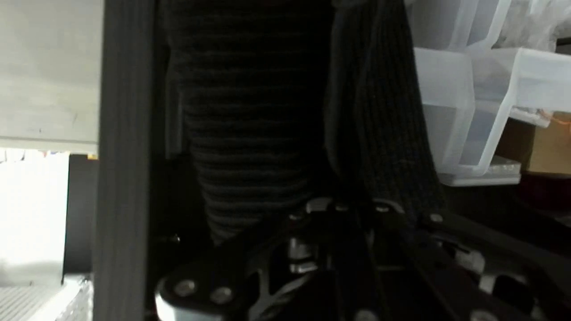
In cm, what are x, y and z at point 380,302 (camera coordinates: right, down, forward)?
(2.1, 3.1, 7.2)

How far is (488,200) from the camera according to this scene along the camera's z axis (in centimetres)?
60.3

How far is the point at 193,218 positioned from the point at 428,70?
0.34 metres

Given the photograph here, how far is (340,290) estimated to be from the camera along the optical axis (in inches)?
2.98

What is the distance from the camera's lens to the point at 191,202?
1.487 ft

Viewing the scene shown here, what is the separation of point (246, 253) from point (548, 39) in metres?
0.37

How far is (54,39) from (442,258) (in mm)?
1671

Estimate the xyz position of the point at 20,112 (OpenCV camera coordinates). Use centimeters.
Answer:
(-111.7, -20.3, 137.6)

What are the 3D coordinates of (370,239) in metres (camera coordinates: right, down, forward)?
(0.032, 0.029, 0.122)

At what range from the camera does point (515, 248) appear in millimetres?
103

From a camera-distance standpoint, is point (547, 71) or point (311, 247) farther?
point (547, 71)

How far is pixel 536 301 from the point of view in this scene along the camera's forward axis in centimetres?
9.3

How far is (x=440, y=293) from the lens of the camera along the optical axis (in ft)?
0.25

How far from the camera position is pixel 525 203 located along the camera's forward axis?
579mm

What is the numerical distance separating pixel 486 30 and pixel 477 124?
89mm

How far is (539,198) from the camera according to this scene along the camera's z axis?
1.782 feet

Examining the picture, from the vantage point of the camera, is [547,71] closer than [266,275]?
No

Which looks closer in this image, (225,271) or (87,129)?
(225,271)

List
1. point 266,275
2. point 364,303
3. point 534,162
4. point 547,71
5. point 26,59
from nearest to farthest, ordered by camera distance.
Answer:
point 364,303, point 266,275, point 547,71, point 534,162, point 26,59

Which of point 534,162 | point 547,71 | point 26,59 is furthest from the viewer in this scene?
point 26,59

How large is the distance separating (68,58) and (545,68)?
160.1 centimetres

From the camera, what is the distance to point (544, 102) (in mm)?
301

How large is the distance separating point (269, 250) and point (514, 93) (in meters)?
0.29
